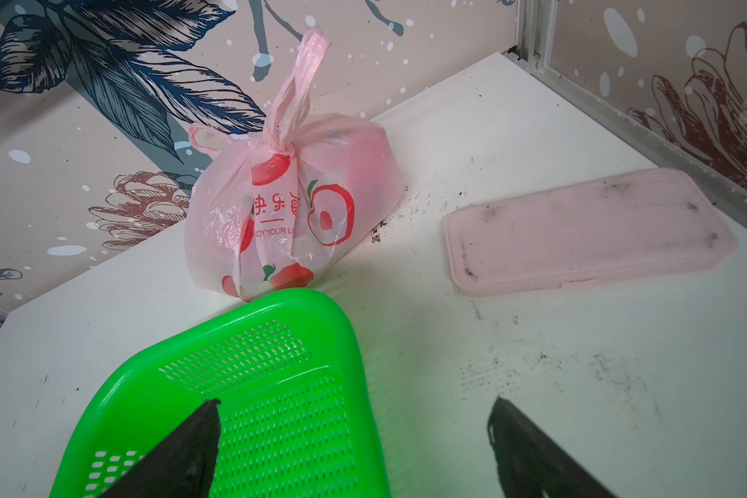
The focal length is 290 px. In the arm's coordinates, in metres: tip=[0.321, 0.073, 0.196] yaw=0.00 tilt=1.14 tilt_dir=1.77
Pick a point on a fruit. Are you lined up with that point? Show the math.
Fruit: pixel (362, 152)
Going straight down, the gripper lands at: (442, 450)
Error right in the picture ≈ -0.025 m
Error up in the picture ≈ 0.254 m
Picture right, in the arm's axes = (cos(yaw), sin(yaw)) = (cos(0.00), sin(0.00)) = (1.000, 0.000)
Picture up, in the arm's axes = (-sin(yaw), cos(yaw)) = (0.000, 1.000)
Move = error right * picture right + error up * picture up = -0.025 * (1.000, 0.000) + 0.254 * (0.000, 1.000) = (-0.025, 0.254) m
New position = tip + move = (0.321, 0.073) + (-0.025, 0.254) = (0.296, 0.327) m
Length of the move = sqrt((-0.025)^2 + 0.254^2) = 0.255 m
Lined up (within 0.02 m)? 0.255 >= 0.02, so no
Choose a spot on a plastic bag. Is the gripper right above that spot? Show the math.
Plastic bag: pixel (294, 212)
Going straight down, the gripper lands at: (442, 450)
Error right in the picture ≈ -0.100 m
Error up in the picture ≈ 0.193 m
Picture right, in the arm's axes = (cos(yaw), sin(yaw)) = (cos(0.00), sin(0.00)) = (1.000, 0.000)
Picture up, in the arm's axes = (-sin(yaw), cos(yaw)) = (0.000, 1.000)
Move = error right * picture right + error up * picture up = -0.100 * (1.000, 0.000) + 0.193 * (0.000, 1.000) = (-0.100, 0.193) m
New position = tip + move = (0.321, 0.073) + (-0.100, 0.193) = (0.221, 0.266) m
Length of the move = sqrt((-0.100)^2 + 0.193^2) = 0.217 m
Lined up (within 0.02 m)? 0.217 >= 0.02, so no
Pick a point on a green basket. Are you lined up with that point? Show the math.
Green basket: pixel (303, 300)
Going straight down, the gripper lands at: (442, 450)
Error right in the picture ≈ -0.079 m
Error up in the picture ≈ 0.094 m
Picture right, in the arm's axes = (cos(yaw), sin(yaw)) = (cos(0.00), sin(0.00)) = (1.000, 0.000)
Picture up, in the arm's axes = (-sin(yaw), cos(yaw)) = (0.000, 1.000)
Move = error right * picture right + error up * picture up = -0.079 * (1.000, 0.000) + 0.094 * (0.000, 1.000) = (-0.079, 0.094) m
New position = tip + move = (0.321, 0.073) + (-0.079, 0.094) = (0.242, 0.167) m
Length of the move = sqrt((-0.079)^2 + 0.094^2) = 0.123 m
Lined up (within 0.02 m)? 0.123 >= 0.02, so no
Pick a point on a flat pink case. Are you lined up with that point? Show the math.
Flat pink case: pixel (590, 230)
Going straight down, the gripper lands at: (442, 450)
Error right in the picture ≈ 0.158 m
Error up in the picture ≈ 0.145 m
Picture right, in the arm's axes = (cos(yaw), sin(yaw)) = (cos(0.00), sin(0.00)) = (1.000, 0.000)
Picture up, in the arm's axes = (-sin(yaw), cos(yaw)) = (0.000, 1.000)
Move = error right * picture right + error up * picture up = 0.158 * (1.000, 0.000) + 0.145 * (0.000, 1.000) = (0.158, 0.145) m
New position = tip + move = (0.321, 0.073) + (0.158, 0.145) = (0.479, 0.218) m
Length of the move = sqrt(0.158^2 + 0.145^2) = 0.214 m
Lined up (within 0.02 m)? 0.214 >= 0.02, so no
